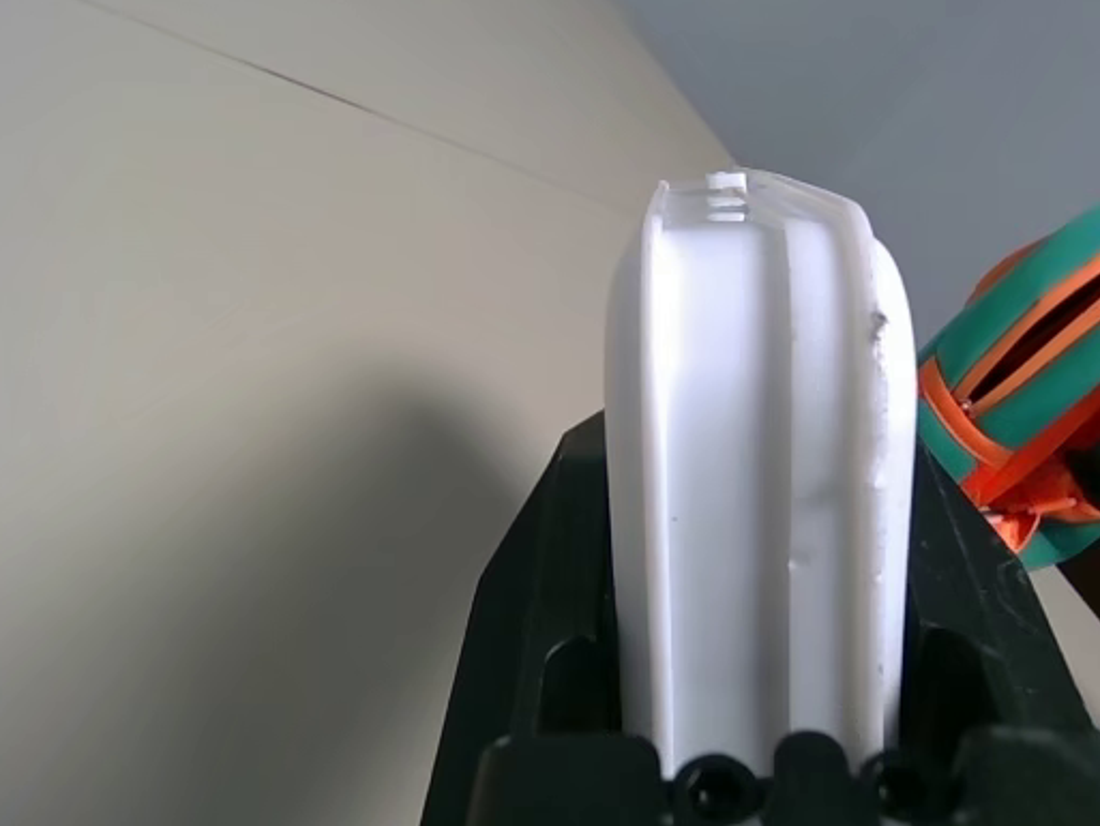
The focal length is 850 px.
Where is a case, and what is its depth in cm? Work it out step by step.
Pixel: (757, 417)
Endpoints: (607, 473), (910, 473)
Apparent size = 910 - 607 = 303 px
True size: about 2.8 cm
Depth = focal length * true size / apparent size = 850 * 2.8 / 303 = 7.9 cm
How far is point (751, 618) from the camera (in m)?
0.08
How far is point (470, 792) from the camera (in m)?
0.07
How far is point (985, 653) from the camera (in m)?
0.07
